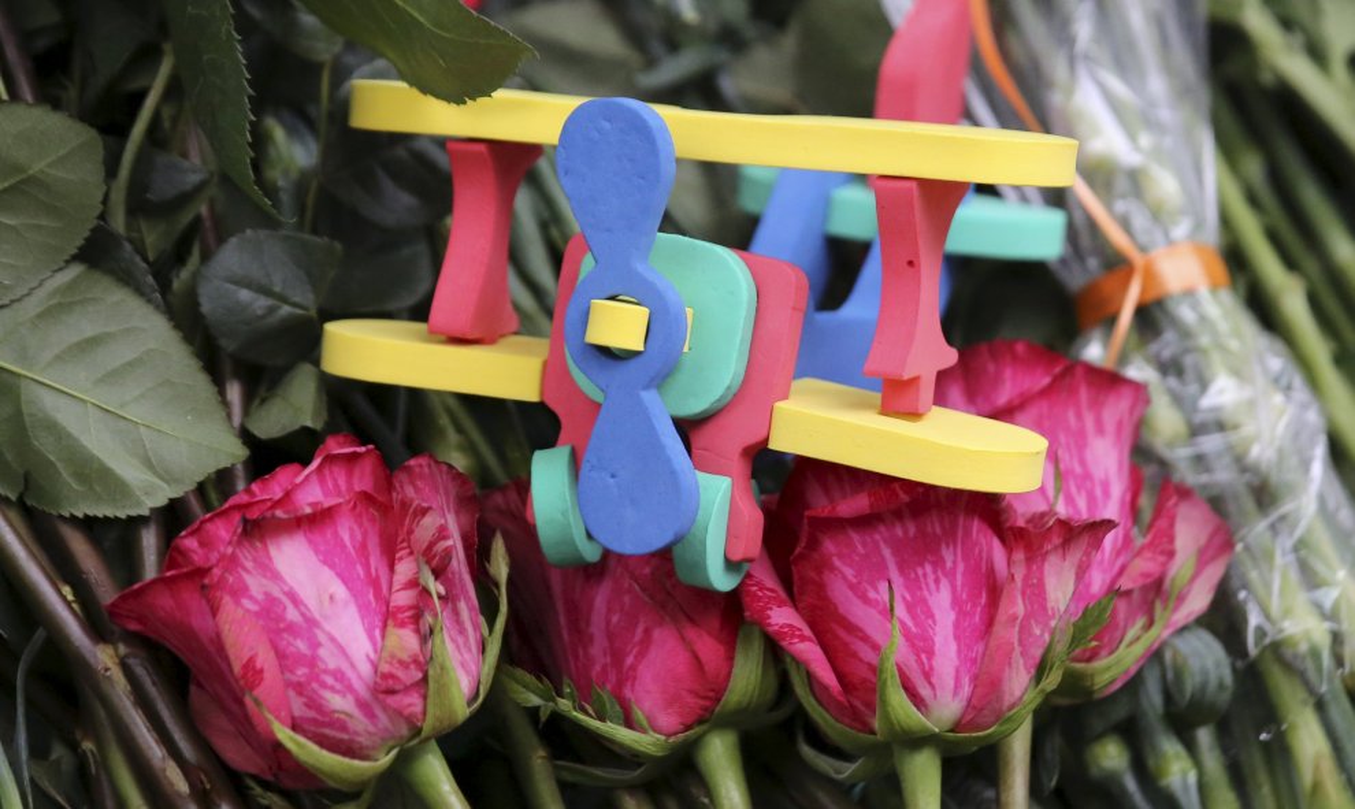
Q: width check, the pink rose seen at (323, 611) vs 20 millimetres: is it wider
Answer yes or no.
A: Yes.
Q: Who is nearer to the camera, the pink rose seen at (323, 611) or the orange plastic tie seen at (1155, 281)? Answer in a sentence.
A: Of the pink rose seen at (323, 611) and the orange plastic tie seen at (1155, 281), the camera is closer to the pink rose.
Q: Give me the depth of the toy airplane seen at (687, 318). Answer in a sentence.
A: In this image, the depth of the toy airplane seen at (687, 318) is roughly 276 millimetres.
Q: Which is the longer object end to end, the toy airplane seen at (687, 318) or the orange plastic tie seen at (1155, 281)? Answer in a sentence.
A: Going by longest dimension, the larger of the toy airplane seen at (687, 318) and the orange plastic tie seen at (1155, 281) is the toy airplane.
